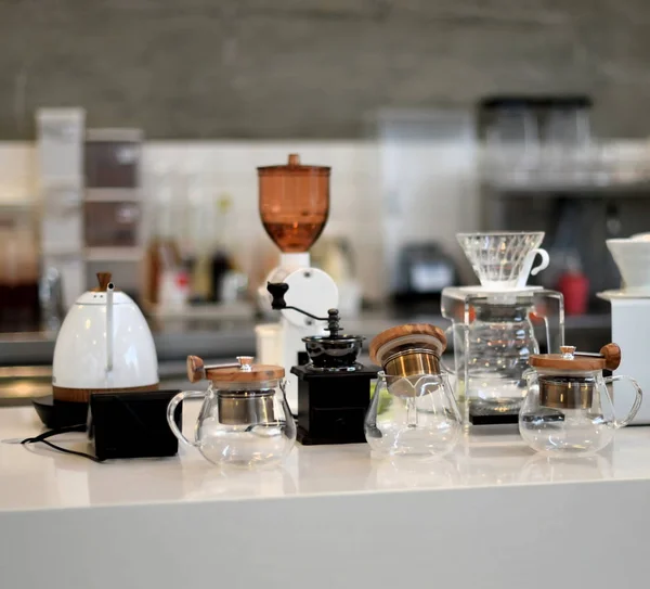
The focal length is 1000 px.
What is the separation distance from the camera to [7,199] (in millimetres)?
4305

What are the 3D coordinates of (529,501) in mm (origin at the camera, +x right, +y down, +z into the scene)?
(238, 242, 1172)

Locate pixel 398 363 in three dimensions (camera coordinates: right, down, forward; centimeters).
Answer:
(10, 9, 132)

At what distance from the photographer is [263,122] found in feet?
14.9

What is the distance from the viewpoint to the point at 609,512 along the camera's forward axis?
1.18 metres

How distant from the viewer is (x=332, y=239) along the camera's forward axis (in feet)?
14.9

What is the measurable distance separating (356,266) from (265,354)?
9.67ft

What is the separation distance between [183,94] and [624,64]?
6.94 feet

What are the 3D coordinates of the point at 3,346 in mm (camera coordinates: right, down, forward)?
(-1131, 183, 3535)

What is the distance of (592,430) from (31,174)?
354 cm

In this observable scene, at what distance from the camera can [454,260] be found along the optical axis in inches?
185

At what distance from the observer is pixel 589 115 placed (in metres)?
4.79

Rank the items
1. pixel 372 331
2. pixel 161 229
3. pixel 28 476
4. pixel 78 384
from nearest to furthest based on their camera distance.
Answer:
pixel 28 476, pixel 78 384, pixel 372 331, pixel 161 229

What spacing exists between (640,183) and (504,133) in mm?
647

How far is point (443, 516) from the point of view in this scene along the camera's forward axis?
3.78 ft

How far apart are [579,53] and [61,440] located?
391 cm

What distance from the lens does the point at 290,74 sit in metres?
4.55

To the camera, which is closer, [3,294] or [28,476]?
[28,476]

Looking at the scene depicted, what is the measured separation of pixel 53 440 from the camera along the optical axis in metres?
1.50

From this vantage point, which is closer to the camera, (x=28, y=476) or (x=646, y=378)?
(x=28, y=476)

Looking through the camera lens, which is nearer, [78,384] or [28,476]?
[28,476]

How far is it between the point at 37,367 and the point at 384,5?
2.36 m

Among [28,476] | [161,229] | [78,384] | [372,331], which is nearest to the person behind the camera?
[28,476]
